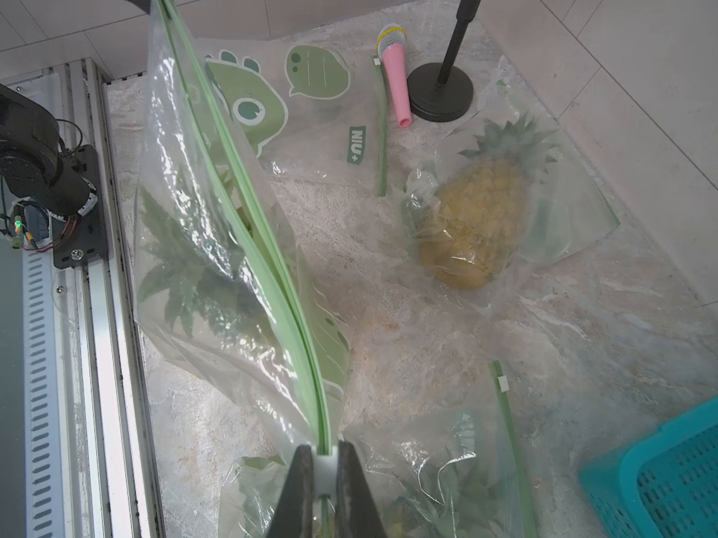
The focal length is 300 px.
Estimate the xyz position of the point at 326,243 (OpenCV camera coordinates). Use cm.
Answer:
(-5.0, -3.4, 44.3)

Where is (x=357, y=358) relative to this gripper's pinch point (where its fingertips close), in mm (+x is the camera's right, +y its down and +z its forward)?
(8, 52, 291)

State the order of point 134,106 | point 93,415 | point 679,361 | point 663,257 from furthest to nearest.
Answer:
point 134,106, point 663,257, point 679,361, point 93,415

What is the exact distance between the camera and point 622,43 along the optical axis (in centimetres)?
44.9

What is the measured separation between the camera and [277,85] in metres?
0.457

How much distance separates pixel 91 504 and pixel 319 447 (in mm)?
402

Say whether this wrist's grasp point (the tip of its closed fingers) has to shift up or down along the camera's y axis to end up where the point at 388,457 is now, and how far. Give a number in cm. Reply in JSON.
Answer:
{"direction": "down", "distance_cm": 14.7}

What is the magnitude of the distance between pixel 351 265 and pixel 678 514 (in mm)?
437

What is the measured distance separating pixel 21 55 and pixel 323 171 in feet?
1.971

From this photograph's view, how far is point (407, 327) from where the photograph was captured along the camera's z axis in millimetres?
406

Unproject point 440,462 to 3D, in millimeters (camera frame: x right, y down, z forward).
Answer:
(91, 206, 348)

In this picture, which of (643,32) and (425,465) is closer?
(425,465)

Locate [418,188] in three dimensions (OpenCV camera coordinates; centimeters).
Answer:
(6.5, -8.4, 36.2)

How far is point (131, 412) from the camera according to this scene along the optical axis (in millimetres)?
327

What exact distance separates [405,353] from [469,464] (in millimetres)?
132

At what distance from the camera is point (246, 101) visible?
0.426 m

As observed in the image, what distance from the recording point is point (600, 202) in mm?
501

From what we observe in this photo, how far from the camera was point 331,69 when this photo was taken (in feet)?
1.654

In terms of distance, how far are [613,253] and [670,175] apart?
4.06 inches

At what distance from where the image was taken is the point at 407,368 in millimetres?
385

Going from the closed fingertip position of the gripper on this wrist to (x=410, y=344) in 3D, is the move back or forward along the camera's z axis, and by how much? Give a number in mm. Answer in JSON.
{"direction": "forward", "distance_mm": 306}

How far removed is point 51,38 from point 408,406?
2.735 feet

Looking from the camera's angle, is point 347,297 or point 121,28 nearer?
point 347,297

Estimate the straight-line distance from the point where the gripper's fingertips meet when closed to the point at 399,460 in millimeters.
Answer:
299

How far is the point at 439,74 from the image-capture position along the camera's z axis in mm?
543

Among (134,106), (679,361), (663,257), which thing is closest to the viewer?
(679,361)

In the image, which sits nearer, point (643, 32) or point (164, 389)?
point (164, 389)
